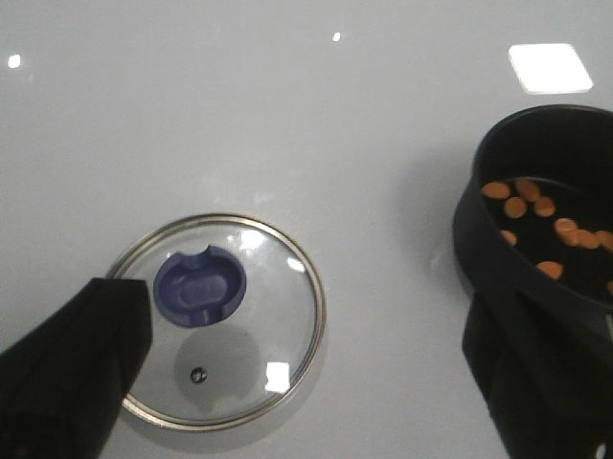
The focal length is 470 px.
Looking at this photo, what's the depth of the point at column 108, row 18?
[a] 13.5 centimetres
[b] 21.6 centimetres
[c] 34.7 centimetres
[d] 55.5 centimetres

[d] 55.5 centimetres

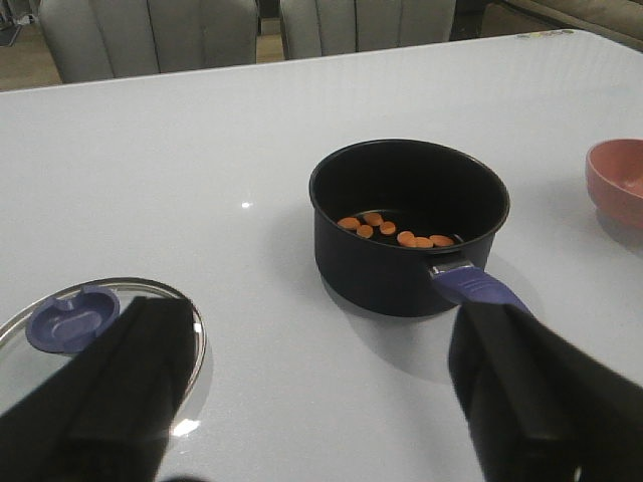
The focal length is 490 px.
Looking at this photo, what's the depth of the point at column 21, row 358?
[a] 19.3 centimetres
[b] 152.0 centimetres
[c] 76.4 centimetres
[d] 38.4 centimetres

[d] 38.4 centimetres

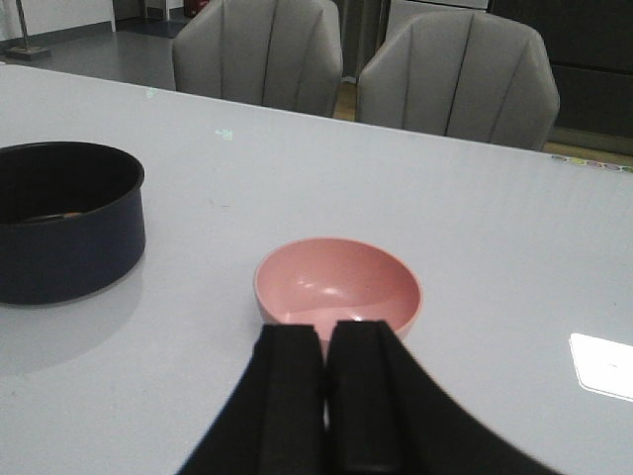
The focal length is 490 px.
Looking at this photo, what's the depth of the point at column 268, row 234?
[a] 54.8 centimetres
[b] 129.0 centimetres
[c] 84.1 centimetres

[a] 54.8 centimetres

